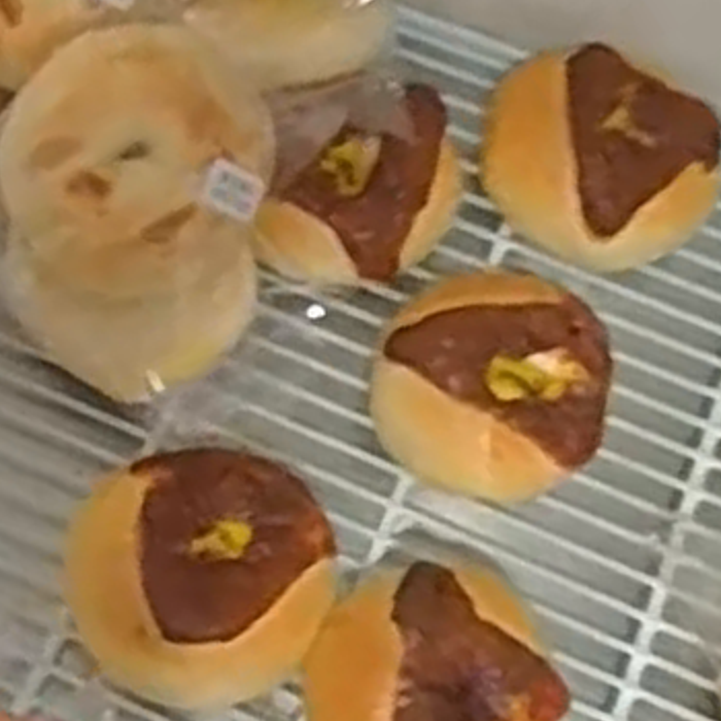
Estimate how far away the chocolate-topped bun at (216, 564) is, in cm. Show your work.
Edges: (61, 579), (338, 579)
Actual size ≈ 11.8 cm
Size in the image = 338 − 61 = 277 px
Focal length ≈ 1510 px
Depth = focal length × actual size ÷ size in the image = 1510 × 11.8 ÷ 277 = 64.3 cm
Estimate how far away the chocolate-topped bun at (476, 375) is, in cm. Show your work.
Edges: (368, 389), (610, 389)
Actual size ≈ 10.8 cm
Size in the image = 610 − 368 = 242 px
Depth = focal length × actual size ÷ size in the image = 1510 × 10.8 ÷ 242 = 67.4 cm
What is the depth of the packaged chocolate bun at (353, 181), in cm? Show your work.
Edges: (266, 269), (446, 107)
Actual size ≈ 11.3 cm
Size in the image = √((446 − 266)² + (269 − 107)²) = 242 px
Depth = focal length × actual size ÷ size in the image = 1510 × 11.3 ÷ 242 = 70.5 cm
